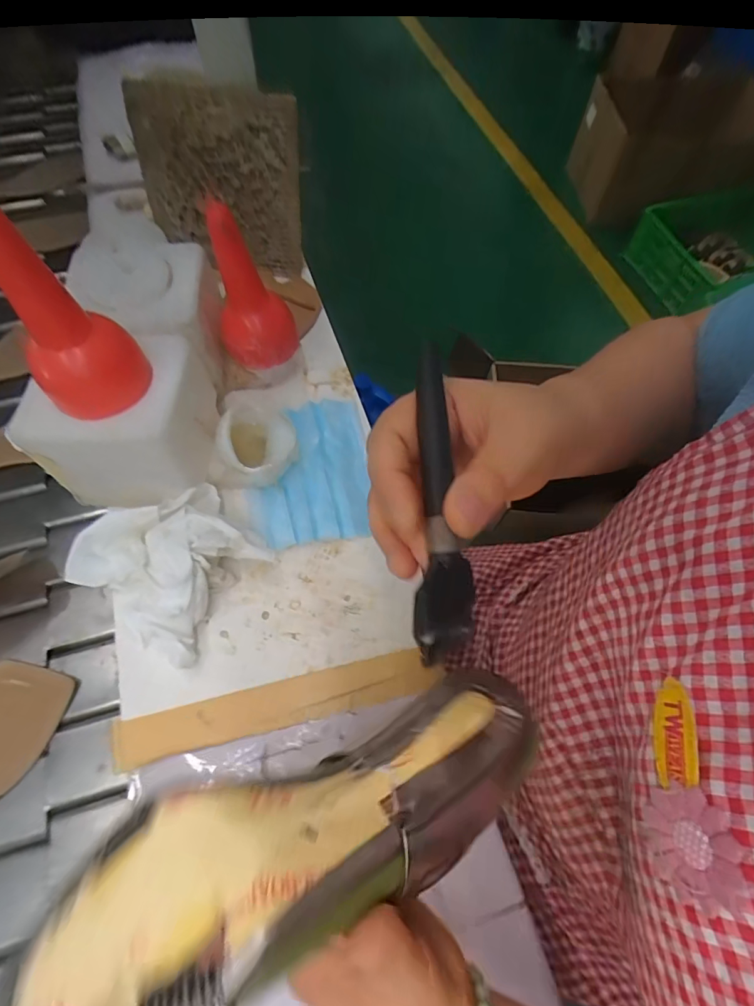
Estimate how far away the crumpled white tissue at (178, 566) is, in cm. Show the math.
Endpoints: (69, 553), (197, 658)
Real size ≈ 13.6 cm
Size in pixels = √((197 − 69)² + (658 − 553)²) = 166 px
Focal length ≈ 470 px
Distance from the camera = focal length × real size ÷ size in pixels = 470 × 13.6 ÷ 166 = 38.5 cm
